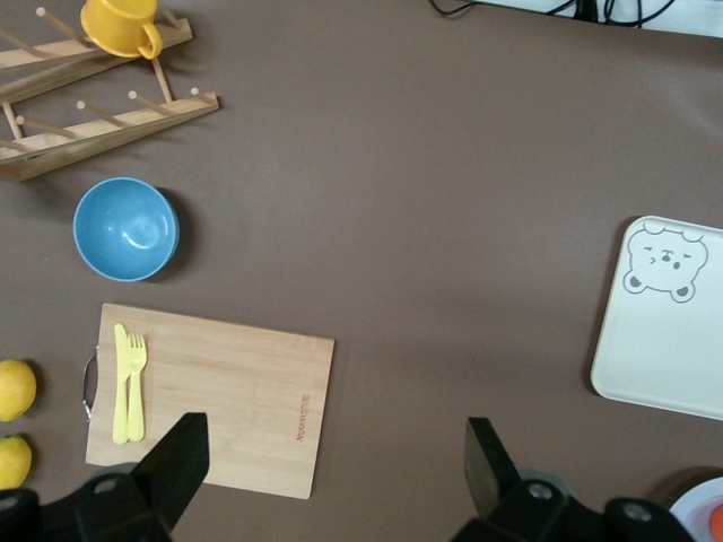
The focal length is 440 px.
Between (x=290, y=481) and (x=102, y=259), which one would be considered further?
(x=290, y=481)

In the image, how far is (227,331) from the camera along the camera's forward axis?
614mm

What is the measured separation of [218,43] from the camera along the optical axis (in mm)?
599

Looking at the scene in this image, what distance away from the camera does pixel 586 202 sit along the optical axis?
615mm

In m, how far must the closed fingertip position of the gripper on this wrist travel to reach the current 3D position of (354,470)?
0.527

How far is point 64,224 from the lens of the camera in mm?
617

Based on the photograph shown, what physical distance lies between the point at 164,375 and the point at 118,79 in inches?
16.50

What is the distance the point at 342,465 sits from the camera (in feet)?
2.103

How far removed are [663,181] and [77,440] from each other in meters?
0.926

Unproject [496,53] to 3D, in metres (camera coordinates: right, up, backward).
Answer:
(0.181, 0.307, -0.600)

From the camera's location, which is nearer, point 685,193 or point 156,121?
point 156,121

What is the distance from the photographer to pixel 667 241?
2.023ft

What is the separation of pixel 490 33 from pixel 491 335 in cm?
42.1

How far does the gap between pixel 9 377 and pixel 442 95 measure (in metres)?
0.709

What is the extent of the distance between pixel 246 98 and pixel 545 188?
0.434m

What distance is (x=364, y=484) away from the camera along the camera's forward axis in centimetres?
64.3

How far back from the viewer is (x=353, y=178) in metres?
0.612

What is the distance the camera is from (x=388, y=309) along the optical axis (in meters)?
0.625

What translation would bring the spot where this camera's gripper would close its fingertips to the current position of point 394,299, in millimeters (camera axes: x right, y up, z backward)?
(53, 28, -460)

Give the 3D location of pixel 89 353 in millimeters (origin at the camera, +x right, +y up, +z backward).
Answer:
(-399, -113, -629)

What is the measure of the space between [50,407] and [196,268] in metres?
0.300

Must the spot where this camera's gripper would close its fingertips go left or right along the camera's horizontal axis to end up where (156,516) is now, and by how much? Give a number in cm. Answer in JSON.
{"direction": "left", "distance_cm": 3.1}

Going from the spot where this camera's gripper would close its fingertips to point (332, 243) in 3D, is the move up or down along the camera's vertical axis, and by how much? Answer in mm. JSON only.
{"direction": "up", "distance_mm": 108}

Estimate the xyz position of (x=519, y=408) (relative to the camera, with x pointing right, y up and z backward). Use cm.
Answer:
(22.4, -19.3, -63.5)
